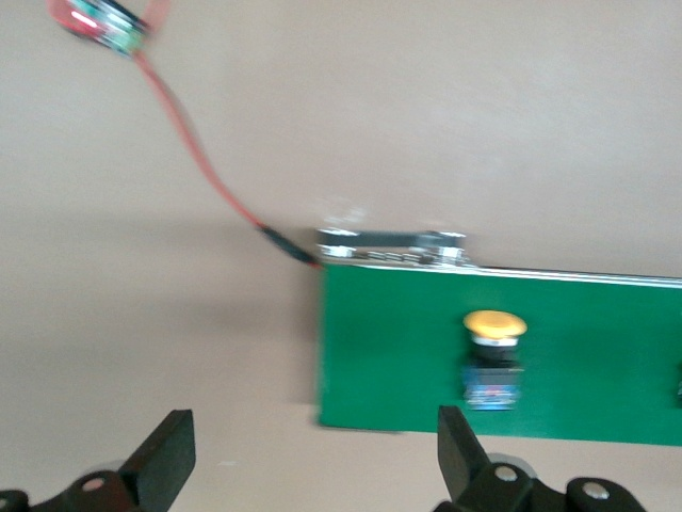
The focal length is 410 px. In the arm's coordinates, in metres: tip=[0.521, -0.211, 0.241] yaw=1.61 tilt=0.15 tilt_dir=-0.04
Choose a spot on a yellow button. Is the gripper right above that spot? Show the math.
Yellow button: at (486, 324)
Going straight down, the gripper lands at: (334, 284)
Error right in the image: about 0.125 m
Error up in the image: about -0.036 m
Image right, in the arm's axes = (cos(yaw), sin(yaw)) = (cos(1.61), sin(1.61)) = (-0.039, 0.999)
Image up, in the arm's axes = (-sin(yaw), cos(yaw)) = (-0.999, -0.039)
Move = error right * image right + error up * image up = 0.125 * (-0.039, 0.999) + (-0.036) * (-0.999, -0.039) = (0.031, 0.126) m
New position = tip + move = (0.521, -0.211) + (0.031, 0.126) = (0.552, -0.085) m
Distance to move = sqrt(0.031^2 + 0.126^2) = 0.130 m
Lined up (within 0.02 m)? 0.130 >= 0.02, so no
